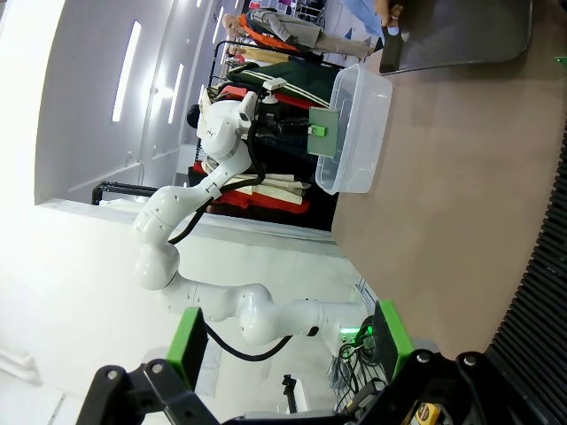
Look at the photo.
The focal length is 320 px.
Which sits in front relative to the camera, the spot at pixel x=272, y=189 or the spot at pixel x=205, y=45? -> The spot at pixel x=272, y=189.
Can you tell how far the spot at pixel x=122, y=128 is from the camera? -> 3.19 m.
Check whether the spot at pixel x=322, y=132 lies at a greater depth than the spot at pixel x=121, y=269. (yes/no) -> No.
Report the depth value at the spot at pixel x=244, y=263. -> 1.99 m.
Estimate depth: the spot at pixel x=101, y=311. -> 2.00 m.
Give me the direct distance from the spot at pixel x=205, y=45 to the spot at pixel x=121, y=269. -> 5.80 m.
